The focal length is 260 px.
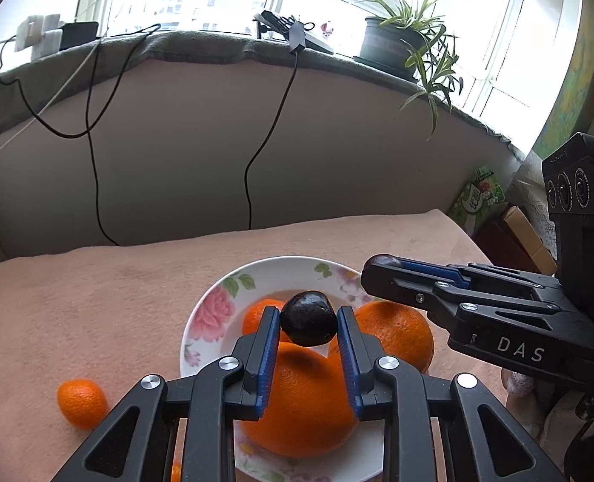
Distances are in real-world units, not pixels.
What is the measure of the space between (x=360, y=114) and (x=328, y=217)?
0.224 metres

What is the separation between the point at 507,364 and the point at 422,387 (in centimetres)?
3.8

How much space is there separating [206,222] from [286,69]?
268 mm

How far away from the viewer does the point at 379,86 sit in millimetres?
369

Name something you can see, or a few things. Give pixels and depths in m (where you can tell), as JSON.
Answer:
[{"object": "small mandarin", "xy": [252, 318], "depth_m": 0.168}, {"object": "potted plant", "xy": [403, 45]}, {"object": "flowered white plate", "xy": [212, 317], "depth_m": 0.170}, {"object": "dark plum", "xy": [308, 319], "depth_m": 0.114}]

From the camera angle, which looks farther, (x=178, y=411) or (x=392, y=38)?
(x=392, y=38)

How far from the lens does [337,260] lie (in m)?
0.276

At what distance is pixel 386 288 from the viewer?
140mm

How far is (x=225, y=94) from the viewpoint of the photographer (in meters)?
0.290

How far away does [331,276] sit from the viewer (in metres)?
0.223

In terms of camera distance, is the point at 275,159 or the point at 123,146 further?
the point at 275,159

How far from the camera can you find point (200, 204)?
1.262 feet

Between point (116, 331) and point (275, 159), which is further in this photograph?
point (275, 159)

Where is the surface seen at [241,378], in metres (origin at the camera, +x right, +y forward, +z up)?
(-0.019, 0.076, -0.045)

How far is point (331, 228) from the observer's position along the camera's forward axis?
31.5 cm

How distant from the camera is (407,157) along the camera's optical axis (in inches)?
20.17

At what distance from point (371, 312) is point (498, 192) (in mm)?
764

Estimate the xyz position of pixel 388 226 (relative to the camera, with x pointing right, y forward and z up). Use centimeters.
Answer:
(12.8, 35.0, 2.0)
